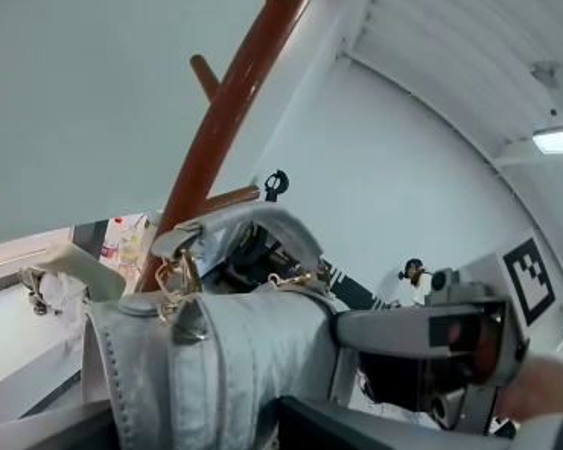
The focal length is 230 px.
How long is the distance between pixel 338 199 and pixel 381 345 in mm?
2526

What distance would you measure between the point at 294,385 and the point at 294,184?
2.489 metres

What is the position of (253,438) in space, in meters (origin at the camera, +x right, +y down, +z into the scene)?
(-0.005, 0.086, 0.068)

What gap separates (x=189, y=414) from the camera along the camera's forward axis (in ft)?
0.185

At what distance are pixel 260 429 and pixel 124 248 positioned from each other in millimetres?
948

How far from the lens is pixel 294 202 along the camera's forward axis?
8.321ft

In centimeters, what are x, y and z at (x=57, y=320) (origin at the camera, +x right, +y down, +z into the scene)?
(-65.3, 25.0, 42.4)

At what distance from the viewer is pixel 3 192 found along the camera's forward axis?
0.284m

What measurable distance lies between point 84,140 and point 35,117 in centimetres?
16.8

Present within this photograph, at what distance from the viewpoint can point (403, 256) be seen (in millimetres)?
2664

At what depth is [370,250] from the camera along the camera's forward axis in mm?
2626

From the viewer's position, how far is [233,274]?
227.2 centimetres

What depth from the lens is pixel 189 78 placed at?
81.9 centimetres

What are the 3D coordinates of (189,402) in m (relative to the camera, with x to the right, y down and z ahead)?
(-0.028, 0.060, 0.058)

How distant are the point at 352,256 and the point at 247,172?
156.0 centimetres

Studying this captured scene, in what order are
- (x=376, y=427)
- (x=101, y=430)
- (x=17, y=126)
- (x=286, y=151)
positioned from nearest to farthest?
(x=101, y=430) → (x=376, y=427) → (x=17, y=126) → (x=286, y=151)

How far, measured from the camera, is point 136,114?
64.4 centimetres

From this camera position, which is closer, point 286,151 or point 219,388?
point 219,388

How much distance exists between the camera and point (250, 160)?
1.630 m

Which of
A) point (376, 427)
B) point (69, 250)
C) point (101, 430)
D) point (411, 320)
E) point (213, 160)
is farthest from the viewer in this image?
point (69, 250)

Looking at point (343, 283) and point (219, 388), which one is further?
point (343, 283)

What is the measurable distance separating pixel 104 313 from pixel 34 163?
1.956ft

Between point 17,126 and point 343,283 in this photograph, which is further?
point 343,283
